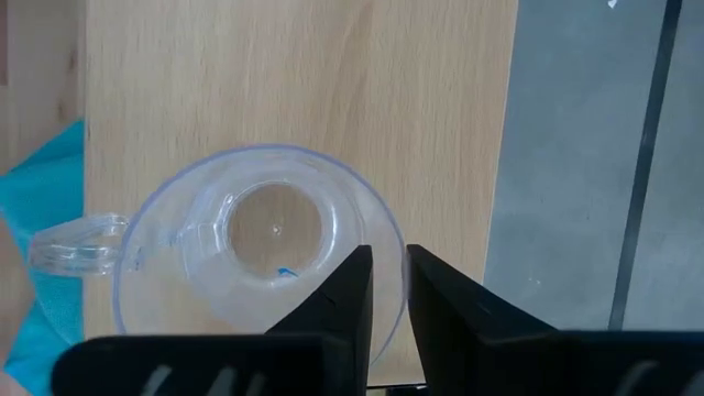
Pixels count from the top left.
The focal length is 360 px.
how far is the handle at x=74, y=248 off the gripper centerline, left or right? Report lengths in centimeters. Around 12.8 centimeters left.
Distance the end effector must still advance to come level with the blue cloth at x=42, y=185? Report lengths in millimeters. 146 millimeters forward.
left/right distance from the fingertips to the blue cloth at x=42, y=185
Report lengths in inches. It comes to 9.5 inches left.
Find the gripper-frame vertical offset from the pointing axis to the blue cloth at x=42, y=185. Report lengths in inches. Move the gripper 1.0 inches down.
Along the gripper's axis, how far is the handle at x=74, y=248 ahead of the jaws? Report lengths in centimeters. Roughly 3.2 centimeters.
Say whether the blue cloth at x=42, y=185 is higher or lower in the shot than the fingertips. The blue cloth at x=42, y=185 is higher in the shot.
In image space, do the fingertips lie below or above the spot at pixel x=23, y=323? The fingertips appear above the spot at pixel x=23, y=323 in the frame.
